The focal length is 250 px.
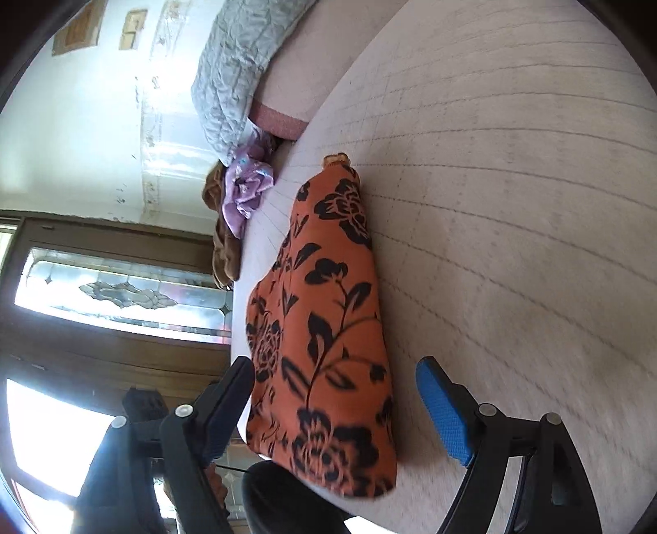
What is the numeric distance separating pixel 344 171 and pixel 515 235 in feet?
0.555

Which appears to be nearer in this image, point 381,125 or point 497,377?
point 497,377

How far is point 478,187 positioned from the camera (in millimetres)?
149

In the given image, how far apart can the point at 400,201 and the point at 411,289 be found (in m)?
0.084

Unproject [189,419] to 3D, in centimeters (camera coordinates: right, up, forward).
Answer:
(-4.7, -4.3, 6.6)

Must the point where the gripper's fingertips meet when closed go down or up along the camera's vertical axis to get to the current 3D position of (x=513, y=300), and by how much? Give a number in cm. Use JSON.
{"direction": "up", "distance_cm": 2.9}

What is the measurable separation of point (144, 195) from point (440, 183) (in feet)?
4.754

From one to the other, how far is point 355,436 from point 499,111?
25.5 centimetres

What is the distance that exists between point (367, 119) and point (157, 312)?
1.294 meters

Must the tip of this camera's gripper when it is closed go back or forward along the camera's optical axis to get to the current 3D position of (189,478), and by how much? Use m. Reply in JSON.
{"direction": "back", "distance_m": 0.085}

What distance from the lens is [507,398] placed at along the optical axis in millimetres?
111

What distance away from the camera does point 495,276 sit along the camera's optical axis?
134 mm

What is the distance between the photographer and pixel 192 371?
3.483 ft

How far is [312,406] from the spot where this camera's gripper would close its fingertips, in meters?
0.053

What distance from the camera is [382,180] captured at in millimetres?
246

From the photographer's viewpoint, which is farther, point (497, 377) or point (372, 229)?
point (372, 229)

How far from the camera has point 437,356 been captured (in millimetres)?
161

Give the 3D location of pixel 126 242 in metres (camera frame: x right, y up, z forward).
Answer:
(-1.149, 0.258, 1.067)

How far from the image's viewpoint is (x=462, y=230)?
15.9 cm

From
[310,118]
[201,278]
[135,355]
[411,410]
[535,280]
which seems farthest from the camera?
[201,278]

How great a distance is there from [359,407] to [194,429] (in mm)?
106

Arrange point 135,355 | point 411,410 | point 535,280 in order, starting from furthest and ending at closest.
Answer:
point 135,355
point 411,410
point 535,280

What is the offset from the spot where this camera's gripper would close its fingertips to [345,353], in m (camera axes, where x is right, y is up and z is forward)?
(0.007, -0.005, 0.034)

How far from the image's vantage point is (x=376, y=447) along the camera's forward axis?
136mm

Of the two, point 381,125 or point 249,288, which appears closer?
point 381,125

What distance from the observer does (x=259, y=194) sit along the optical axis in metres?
0.664

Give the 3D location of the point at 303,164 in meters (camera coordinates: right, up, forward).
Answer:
(-0.059, 0.245, 0.462)
